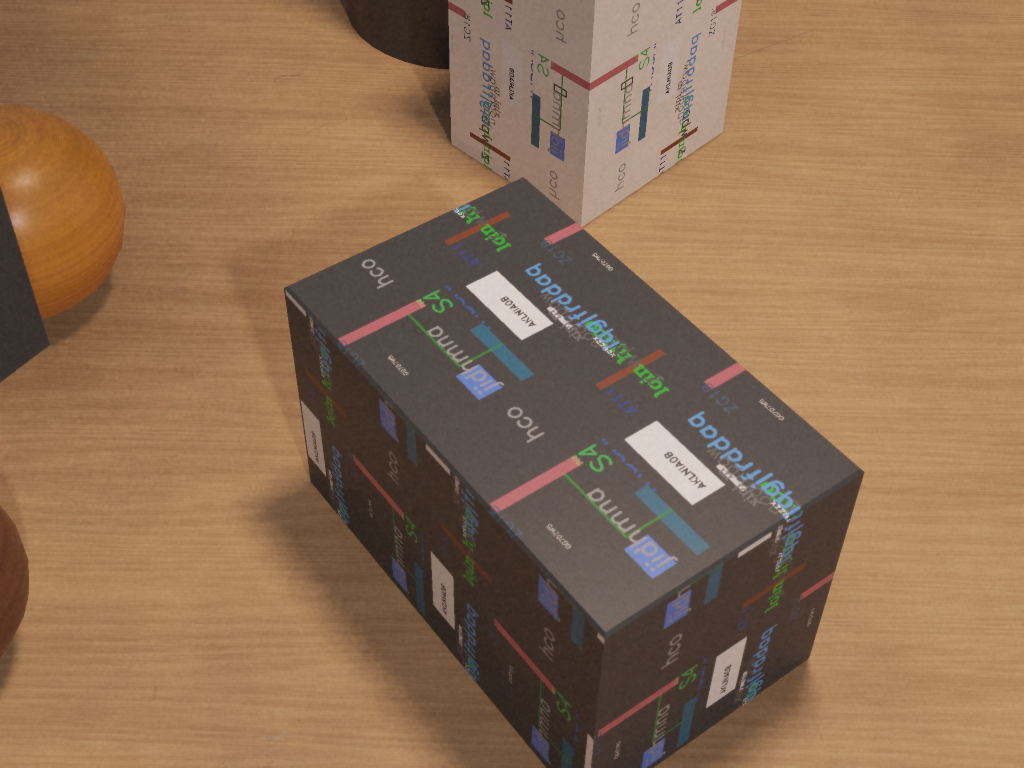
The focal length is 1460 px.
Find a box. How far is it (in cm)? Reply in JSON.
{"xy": [567, 478], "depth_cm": 30.3}
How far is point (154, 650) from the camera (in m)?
0.359
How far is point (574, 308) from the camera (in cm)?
33.7
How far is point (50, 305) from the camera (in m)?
0.414
